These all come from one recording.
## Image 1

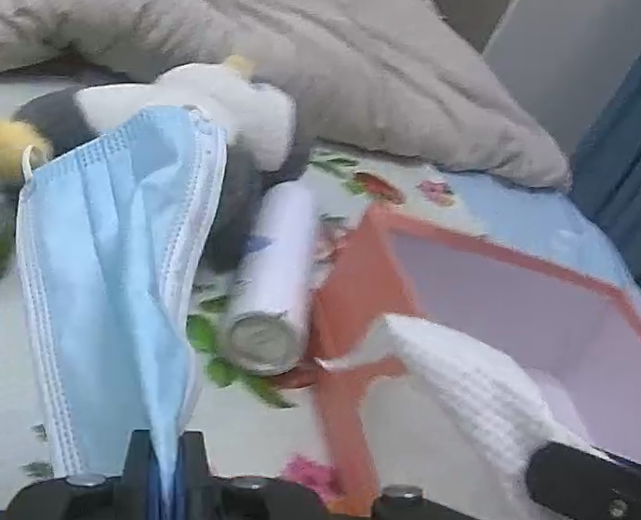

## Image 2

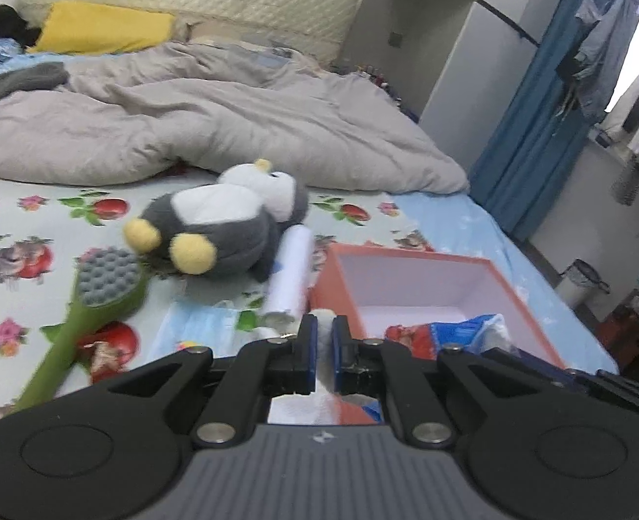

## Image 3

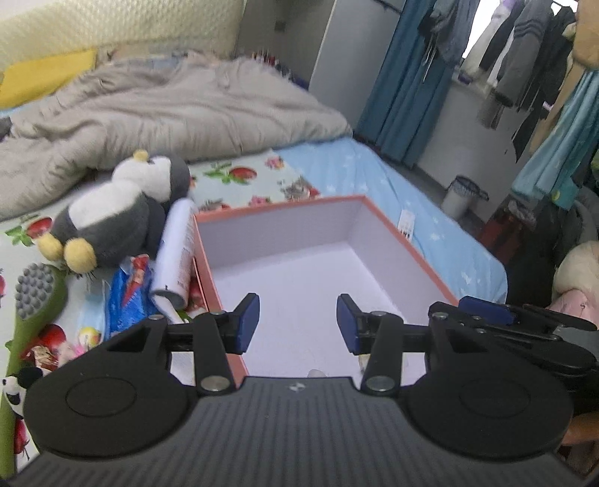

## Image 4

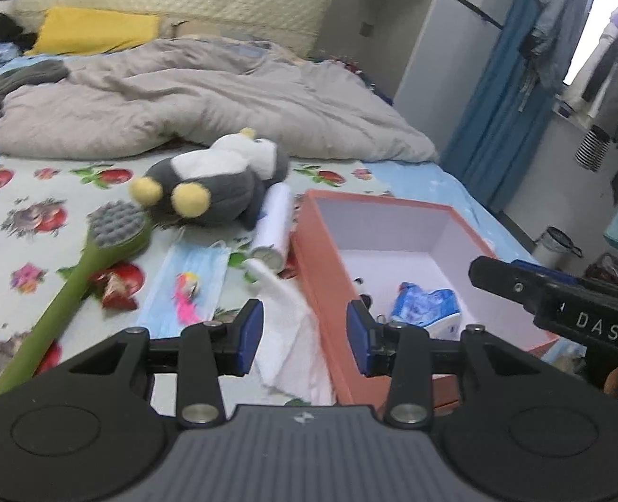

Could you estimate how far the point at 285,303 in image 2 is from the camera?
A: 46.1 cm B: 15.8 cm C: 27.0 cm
A: 46.1 cm

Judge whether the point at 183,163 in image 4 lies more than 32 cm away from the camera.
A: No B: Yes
B: Yes

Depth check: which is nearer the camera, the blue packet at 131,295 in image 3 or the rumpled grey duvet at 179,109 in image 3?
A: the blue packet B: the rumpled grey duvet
A: the blue packet

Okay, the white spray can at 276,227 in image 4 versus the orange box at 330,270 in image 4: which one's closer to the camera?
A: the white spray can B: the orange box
B: the orange box

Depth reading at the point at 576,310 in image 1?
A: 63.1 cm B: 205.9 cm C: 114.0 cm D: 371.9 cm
A: 63.1 cm

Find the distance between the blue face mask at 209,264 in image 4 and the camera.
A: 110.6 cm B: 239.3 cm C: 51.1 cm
C: 51.1 cm

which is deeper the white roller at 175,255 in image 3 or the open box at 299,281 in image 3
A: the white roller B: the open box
B: the open box

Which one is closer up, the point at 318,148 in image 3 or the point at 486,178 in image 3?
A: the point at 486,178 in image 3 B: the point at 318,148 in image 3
B: the point at 318,148 in image 3

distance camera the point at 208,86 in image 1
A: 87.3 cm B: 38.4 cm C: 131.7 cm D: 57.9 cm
D: 57.9 cm

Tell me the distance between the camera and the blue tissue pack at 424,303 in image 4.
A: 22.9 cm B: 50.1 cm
B: 50.1 cm

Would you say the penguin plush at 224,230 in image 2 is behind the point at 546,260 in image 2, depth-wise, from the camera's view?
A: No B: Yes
A: No

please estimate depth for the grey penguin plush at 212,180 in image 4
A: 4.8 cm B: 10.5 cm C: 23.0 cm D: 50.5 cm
D: 50.5 cm

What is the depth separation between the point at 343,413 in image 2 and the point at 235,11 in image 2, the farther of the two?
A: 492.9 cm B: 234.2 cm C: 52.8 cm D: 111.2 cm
D: 111.2 cm

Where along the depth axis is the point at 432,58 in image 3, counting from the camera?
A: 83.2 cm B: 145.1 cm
B: 145.1 cm

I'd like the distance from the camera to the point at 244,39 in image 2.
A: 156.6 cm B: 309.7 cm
A: 156.6 cm

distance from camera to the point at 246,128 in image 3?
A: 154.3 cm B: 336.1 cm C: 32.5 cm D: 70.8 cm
D: 70.8 cm

